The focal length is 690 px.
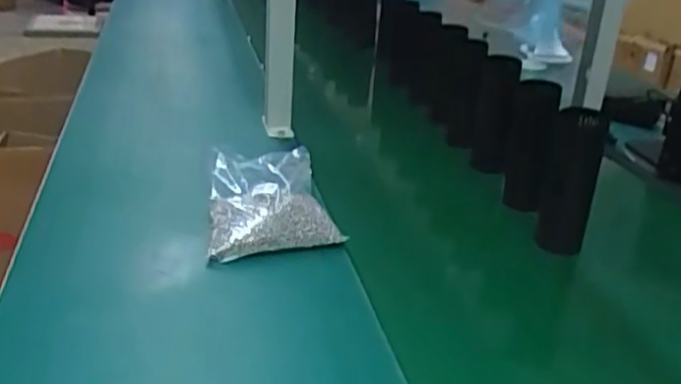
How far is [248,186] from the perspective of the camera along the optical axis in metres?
0.803

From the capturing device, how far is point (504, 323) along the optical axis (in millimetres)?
1068

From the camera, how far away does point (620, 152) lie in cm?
112.1

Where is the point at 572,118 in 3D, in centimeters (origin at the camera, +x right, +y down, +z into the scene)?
(26.8, -8.5, 79.3)

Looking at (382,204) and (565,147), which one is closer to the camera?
(565,147)

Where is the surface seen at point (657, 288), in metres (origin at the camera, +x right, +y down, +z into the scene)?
(0.454, 0.137, 0.981)

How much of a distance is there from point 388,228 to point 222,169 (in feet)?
1.838

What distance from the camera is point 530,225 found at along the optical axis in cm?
94.4

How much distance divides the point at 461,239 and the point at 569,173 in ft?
1.165

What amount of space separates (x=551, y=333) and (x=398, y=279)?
336 millimetres

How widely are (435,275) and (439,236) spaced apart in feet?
0.225

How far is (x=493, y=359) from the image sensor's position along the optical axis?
108.8cm

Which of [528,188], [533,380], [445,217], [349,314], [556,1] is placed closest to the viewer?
[349,314]

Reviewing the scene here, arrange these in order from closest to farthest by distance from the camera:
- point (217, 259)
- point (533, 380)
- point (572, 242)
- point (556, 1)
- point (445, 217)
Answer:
point (217, 259) → point (572, 242) → point (533, 380) → point (445, 217) → point (556, 1)

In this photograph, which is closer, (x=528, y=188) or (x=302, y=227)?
(x=302, y=227)

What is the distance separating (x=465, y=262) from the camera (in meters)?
1.114

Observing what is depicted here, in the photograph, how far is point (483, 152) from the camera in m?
1.087

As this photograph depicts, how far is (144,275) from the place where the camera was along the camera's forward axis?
70.1 centimetres

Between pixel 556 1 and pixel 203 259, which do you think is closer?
pixel 203 259

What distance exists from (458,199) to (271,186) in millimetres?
468

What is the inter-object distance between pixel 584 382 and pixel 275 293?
1.916ft

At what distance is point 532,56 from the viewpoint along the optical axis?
1771mm

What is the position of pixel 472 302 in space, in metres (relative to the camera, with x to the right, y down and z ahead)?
(0.214, 0.179, 1.107)
